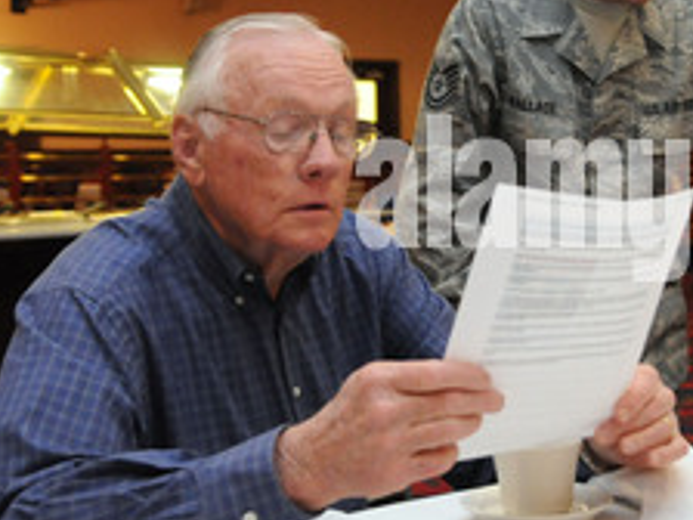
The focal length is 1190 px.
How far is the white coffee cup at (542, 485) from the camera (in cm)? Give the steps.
Endpoints: (494, 462), (578, 461)
True span ≈ 8.4 cm
Span in the image = √((578 − 494)² + (462 − 461)²) = 84 px
Distance = focal length × true span ÷ span in the image = 1190 × 8.4 ÷ 84 = 119.0 cm
